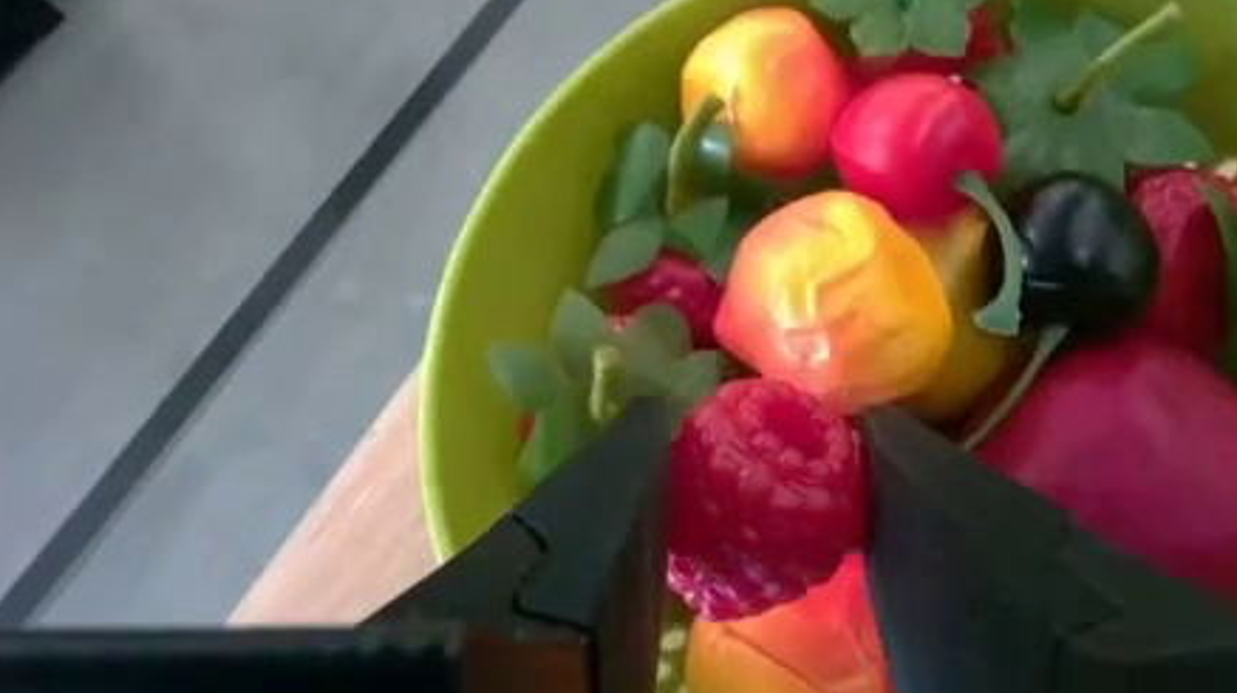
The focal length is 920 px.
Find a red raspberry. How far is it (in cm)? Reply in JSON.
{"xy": [762, 490], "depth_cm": 9.4}
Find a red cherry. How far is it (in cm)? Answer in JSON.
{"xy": [918, 142], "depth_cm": 13.9}
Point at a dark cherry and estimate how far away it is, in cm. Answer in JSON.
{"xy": [1088, 255], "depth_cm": 13.1}
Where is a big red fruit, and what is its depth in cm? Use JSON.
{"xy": [1156, 456], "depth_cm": 12.2}
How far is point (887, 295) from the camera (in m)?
0.126
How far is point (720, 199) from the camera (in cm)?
15.1
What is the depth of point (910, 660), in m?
0.085
